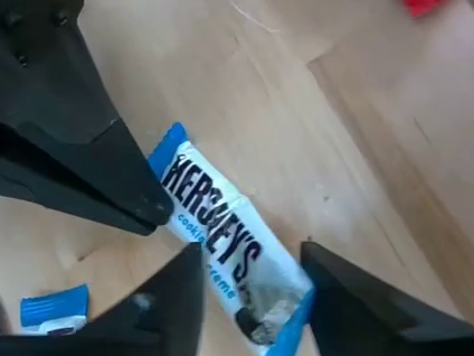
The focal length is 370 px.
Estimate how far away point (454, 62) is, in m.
0.10
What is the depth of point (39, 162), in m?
0.11
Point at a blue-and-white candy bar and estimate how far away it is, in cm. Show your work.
Location: (227, 249)
Opposite edges: (162, 139), (300, 343)
Apparent span = √((300 - 162)² + (343 - 139)²) = 246 px
Physical span ≈ 8.3 cm
Depth = focal length · physical span / apparent span = 370 · 8.3 / 246 = 12.5 cm
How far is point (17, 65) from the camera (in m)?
0.09
